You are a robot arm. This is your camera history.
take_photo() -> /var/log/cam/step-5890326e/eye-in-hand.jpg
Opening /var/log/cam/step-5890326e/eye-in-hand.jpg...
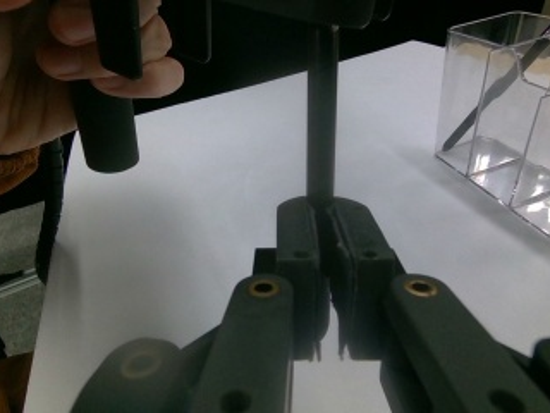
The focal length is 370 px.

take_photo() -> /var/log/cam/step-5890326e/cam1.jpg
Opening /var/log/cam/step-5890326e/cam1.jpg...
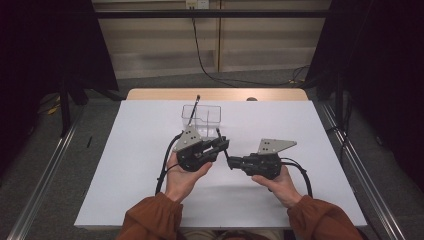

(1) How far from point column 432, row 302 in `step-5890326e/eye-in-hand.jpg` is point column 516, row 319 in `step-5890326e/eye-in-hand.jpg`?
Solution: 0.157 m
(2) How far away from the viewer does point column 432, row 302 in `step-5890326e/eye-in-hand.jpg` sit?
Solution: 0.065 m
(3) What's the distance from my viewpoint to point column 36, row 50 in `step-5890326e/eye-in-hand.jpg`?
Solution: 0.162 m
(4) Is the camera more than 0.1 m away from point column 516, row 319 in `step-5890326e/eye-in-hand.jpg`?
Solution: yes
